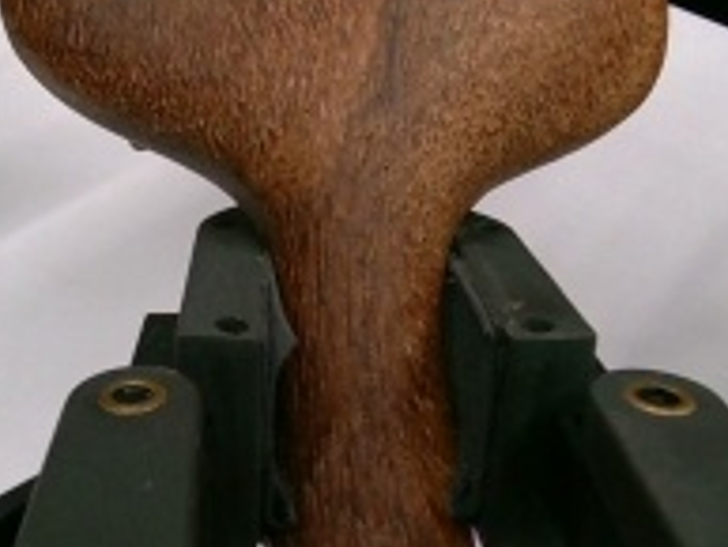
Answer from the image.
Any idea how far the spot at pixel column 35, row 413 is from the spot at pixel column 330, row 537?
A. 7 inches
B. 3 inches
A.
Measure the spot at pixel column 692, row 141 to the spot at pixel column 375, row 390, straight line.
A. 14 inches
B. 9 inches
A.
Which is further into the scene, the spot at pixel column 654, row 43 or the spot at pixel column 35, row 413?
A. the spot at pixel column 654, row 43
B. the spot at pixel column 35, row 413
B.
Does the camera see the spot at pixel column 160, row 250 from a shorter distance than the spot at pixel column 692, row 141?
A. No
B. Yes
B.
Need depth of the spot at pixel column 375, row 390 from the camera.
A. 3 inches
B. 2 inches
A.
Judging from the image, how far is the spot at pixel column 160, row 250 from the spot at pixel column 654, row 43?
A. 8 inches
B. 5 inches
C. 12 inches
A.
